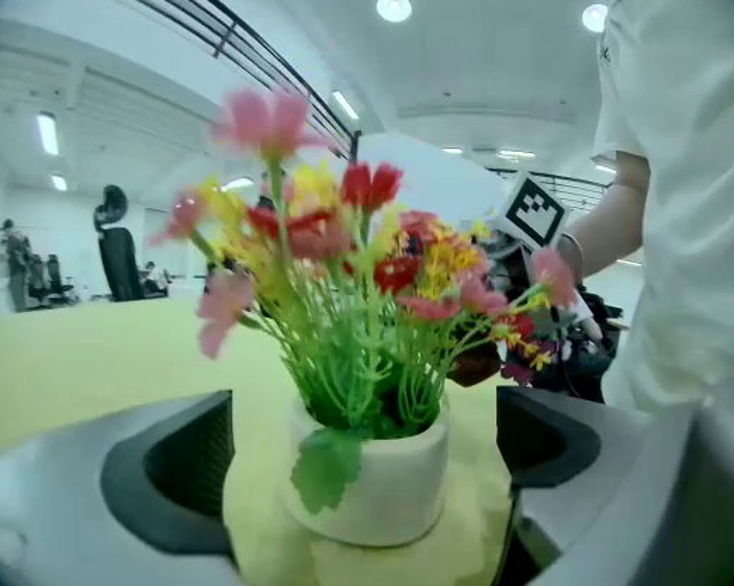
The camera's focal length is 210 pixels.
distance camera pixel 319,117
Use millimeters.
2926 millimeters
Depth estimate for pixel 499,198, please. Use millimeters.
3208 millimeters
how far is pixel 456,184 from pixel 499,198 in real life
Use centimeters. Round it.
82 centimeters
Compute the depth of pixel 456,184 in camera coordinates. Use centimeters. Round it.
341 centimeters
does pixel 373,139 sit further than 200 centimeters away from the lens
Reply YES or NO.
YES
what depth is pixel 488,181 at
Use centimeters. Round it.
324 centimeters
